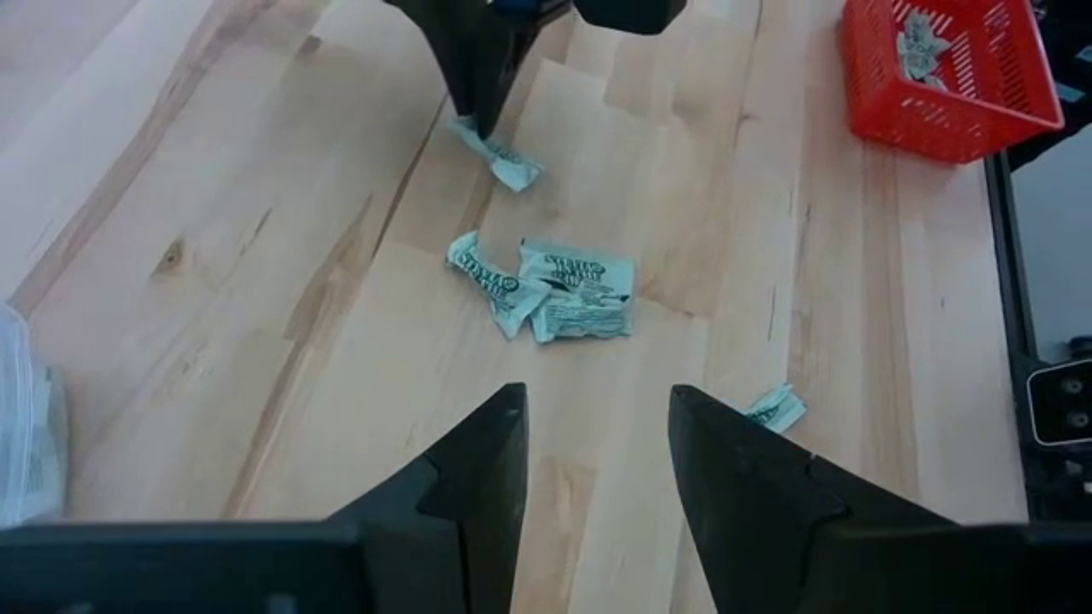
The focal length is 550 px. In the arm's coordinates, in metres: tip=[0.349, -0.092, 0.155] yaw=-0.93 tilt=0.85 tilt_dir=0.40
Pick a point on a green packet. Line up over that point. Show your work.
Green packet: at (586, 309)
Where the gripper would land: (488, 508)
Gap right in the picture ~ 0.040 m
Gap up in the picture ~ 0.091 m
Picture right, in the arm's axes = (cos(yaw), sin(yaw)) = (cos(-0.93), sin(-0.93)) = (0.598, -0.802)
Picture up, in the arm's axes = (-sin(yaw), cos(yaw)) = (0.802, 0.598)
Move = gap right * picture right + gap up * picture up = 0.040 * (0.598, -0.802) + 0.091 * (0.802, 0.598) = (0.097, 0.022) m
New position = tip + move = (0.349, -0.092) + (0.097, 0.022) = (0.446, -0.070) m
Length of the move = sqrt(0.097**2 + 0.022**2) = 0.099 m
Lined up already (within 0.02 m)? 0.099 >= 0.02, so no
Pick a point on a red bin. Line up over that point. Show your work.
Red bin: at (958, 125)
Where the gripper would land: (488, 508)
Gap right in the picture ~ 0.277 m
Gap up in the picture ~ 0.228 m
Picture right, in the arm's axes = (cos(yaw), sin(yaw)) = (cos(-0.93), sin(-0.93)) = (0.598, -0.802)
Picture up, in the arm's axes = (-sin(yaw), cos(yaw)) = (0.802, 0.598)
Move = gap right * picture right + gap up * picture up = 0.277 * (0.598, -0.802) + 0.228 * (0.802, 0.598) = (0.349, -0.086) m
New position = tip + move = (0.349, -0.092) + (0.349, -0.086) = (0.698, -0.178) m
Length of the move = sqrt(0.349**2 + (-0.086)**2) = 0.359 m
Lined up already (within 0.02 m)? 0.359 >= 0.02, so no
